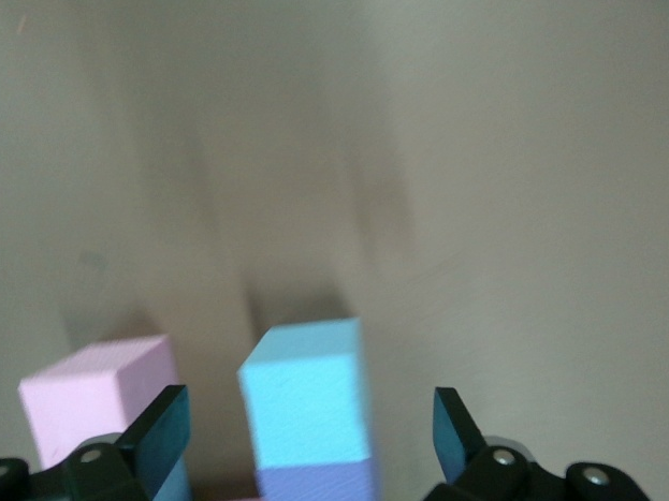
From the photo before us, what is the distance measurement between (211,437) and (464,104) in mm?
278

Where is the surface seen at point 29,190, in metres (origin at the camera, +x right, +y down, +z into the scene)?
(-0.207, -0.041, 0.281)

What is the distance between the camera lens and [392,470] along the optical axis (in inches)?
11.07

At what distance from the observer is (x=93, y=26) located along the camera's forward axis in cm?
26.1

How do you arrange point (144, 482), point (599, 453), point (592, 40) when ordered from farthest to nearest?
point (599, 453), point (592, 40), point (144, 482)

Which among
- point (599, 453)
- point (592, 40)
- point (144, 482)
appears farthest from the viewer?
point (599, 453)

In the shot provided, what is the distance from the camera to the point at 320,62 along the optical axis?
0.249 meters

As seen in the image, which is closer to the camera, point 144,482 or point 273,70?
point 144,482

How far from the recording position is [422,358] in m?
0.268

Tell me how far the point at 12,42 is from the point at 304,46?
0.623ft

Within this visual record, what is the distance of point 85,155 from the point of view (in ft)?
0.898

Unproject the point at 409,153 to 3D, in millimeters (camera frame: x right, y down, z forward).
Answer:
(45, -58, 251)

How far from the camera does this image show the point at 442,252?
10.12 inches

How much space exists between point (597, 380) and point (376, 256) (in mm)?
159

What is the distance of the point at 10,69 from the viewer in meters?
0.271

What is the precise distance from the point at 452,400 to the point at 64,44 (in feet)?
1.002

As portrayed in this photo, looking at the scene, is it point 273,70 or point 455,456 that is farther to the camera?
point 273,70

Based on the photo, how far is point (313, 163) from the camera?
0.258 metres

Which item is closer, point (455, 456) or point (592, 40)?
point (455, 456)

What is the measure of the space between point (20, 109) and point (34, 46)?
41 mm

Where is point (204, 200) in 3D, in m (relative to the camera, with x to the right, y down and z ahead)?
(-0.084, -0.033, 0.269)

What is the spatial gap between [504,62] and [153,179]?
0.227 metres

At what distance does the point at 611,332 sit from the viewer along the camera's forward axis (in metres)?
0.253
